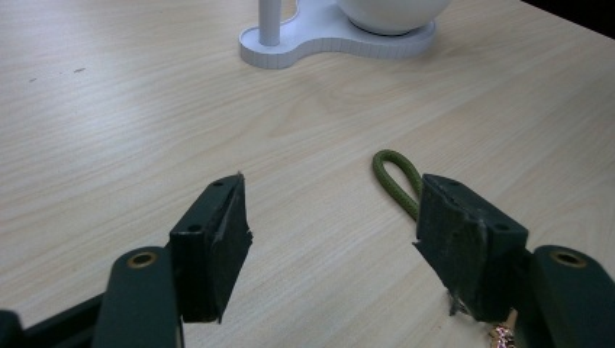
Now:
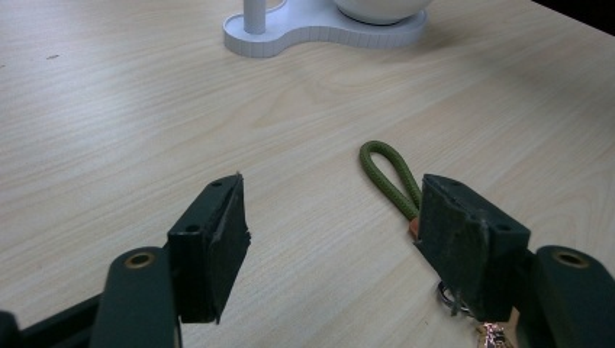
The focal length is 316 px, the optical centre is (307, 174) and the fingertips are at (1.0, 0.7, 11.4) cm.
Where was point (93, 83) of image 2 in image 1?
[118, 95]
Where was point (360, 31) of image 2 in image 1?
[371, 42]
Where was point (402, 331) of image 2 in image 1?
[416, 334]
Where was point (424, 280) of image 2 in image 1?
[436, 285]
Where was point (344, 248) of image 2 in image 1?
[359, 254]
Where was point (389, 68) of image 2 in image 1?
[399, 78]
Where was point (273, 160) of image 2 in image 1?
[289, 168]
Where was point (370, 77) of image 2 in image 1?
[381, 87]
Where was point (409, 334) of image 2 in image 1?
[423, 337]
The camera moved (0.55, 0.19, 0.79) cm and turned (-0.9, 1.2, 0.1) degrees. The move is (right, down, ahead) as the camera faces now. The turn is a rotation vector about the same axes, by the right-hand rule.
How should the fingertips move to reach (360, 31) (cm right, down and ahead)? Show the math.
In image 1: (371, 42)
Lens distortion: small
With the camera's turn undone = (371, 42) rotated by (0.9, -1.2, -0.1) degrees = (364, 37)
Parallax in y = 37 - 31 = 6 px, too small to triangulate
Depth: about 31.0 cm
Right of the camera: about 5.2 cm
Down from the camera: about -14.2 cm
From the fingertips = (right, down, depth) - fingertips = (5.2, -14.2, 31.0) - (1.0, 0.7, 11.4) = (4.2, -14.9, 19.6) cm
Is that point where the fingertips would close? no
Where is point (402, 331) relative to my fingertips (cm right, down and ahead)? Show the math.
In image 1: (416, 334)
Lens distortion: small
With the camera's turn undone = (416, 334) rotated by (0.9, -1.2, -0.1) degrees = (408, 327)
Parallax in x = 408 - 402 = 6 px, too small to triangulate
Depth: about 14.8 cm
Right of the camera = (x - centre x) * depth / focal length = (402 - 307) * 14.8 / 316 = 4.4 cm
Down from the camera = (y - centre y) * depth / focal length = (331 - 174) * 14.8 / 316 = 7.4 cm
From the fingertips = (right, down, depth) - fingertips = (4.4, 7.4, 14.8) - (1.0, 0.7, 11.4) = (3.4, 6.7, 3.4) cm
Is that point where the fingertips would close? no
